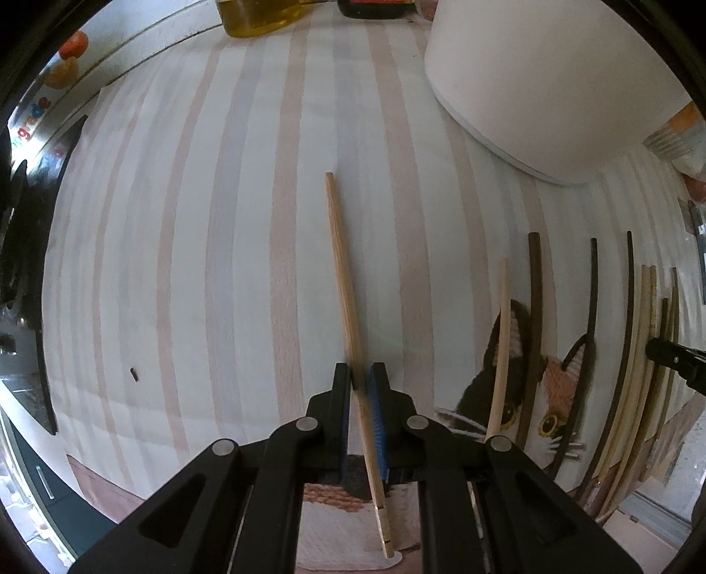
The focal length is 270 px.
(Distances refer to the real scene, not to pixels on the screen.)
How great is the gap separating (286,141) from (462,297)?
132 millimetres

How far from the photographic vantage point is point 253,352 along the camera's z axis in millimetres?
128

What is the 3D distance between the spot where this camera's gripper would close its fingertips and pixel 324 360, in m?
0.016

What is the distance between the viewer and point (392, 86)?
135mm

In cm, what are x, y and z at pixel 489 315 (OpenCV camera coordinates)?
(7.0, 0.6, 12.7)

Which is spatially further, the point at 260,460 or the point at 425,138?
the point at 425,138

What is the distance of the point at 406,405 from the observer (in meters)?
0.088

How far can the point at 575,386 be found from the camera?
12.3 cm

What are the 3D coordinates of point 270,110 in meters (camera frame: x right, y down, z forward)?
(-0.054, -0.125, 0.135)

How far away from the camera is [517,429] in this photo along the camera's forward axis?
124mm

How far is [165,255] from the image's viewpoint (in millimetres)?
131

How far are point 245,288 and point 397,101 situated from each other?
0.481 feet

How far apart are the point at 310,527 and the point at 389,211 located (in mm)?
190

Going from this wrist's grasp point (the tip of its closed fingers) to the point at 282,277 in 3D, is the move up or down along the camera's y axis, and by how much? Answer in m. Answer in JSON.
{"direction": "up", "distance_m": 0.048}

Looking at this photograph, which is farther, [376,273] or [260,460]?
[376,273]

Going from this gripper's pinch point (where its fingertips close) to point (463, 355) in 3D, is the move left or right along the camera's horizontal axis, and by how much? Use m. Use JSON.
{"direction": "right", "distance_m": 0.056}

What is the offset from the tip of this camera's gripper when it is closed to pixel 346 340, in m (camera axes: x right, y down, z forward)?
(-0.003, -0.017, -0.005)

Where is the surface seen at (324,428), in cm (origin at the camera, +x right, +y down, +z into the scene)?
(-0.9, 3.9, 7.7)

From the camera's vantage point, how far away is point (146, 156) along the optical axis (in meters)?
0.135

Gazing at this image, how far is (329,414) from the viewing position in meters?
0.083

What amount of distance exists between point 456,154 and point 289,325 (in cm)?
13.4

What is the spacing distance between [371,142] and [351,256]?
0.228ft

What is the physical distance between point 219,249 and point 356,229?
7.5cm

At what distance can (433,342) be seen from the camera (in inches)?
4.99

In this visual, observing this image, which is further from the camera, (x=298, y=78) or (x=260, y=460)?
(x=298, y=78)
